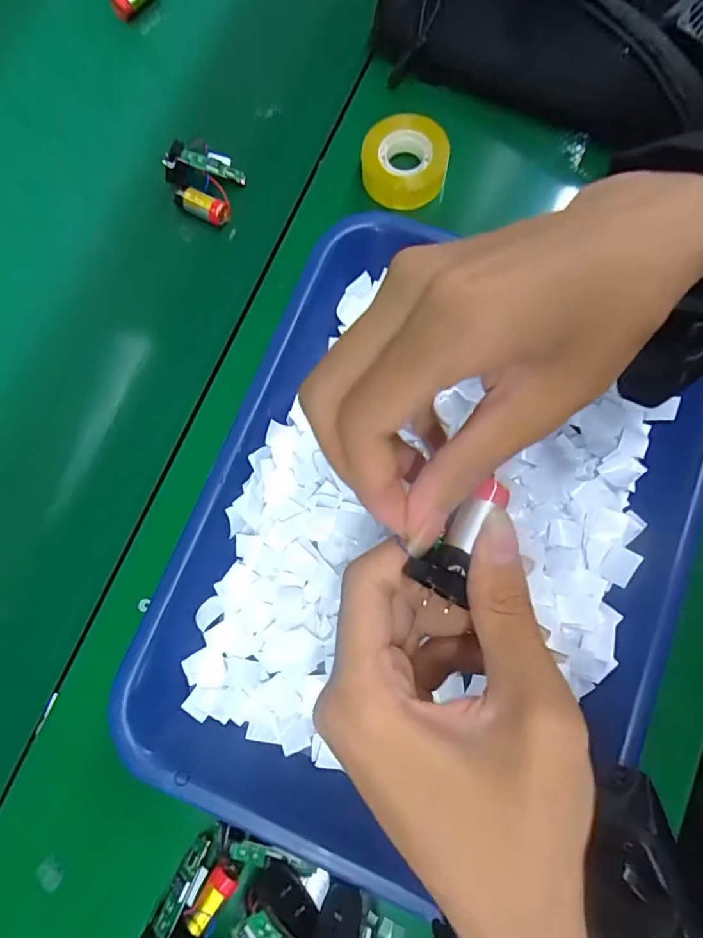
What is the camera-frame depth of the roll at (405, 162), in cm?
32.0
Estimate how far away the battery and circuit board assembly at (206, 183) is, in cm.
32.5
